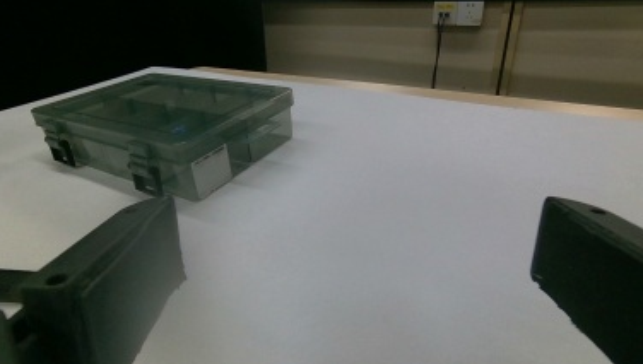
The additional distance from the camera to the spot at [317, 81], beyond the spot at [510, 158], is 31.1 centimetres.
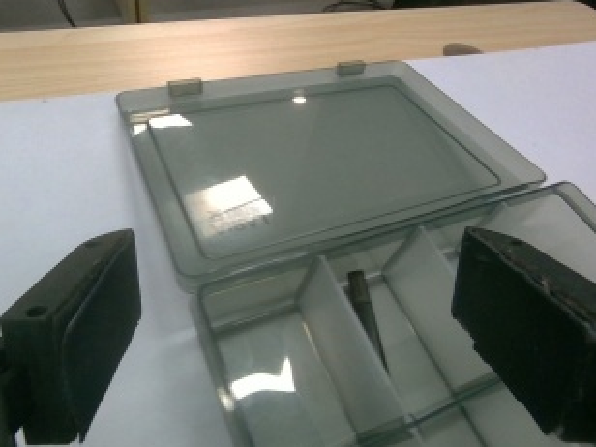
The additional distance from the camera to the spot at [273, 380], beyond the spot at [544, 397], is 9.4 centimetres.
